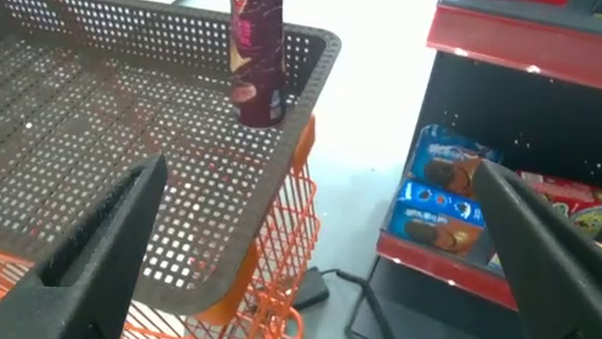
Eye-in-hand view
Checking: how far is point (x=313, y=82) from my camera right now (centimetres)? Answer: 44.3 centimetres
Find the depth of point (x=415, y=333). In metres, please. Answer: 0.990 metres
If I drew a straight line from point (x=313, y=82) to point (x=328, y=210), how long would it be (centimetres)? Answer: 86.9 centimetres
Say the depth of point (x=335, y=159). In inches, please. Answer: 55.4 inches
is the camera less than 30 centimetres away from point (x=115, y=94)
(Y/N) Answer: N
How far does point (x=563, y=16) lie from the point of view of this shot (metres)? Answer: 0.405 metres
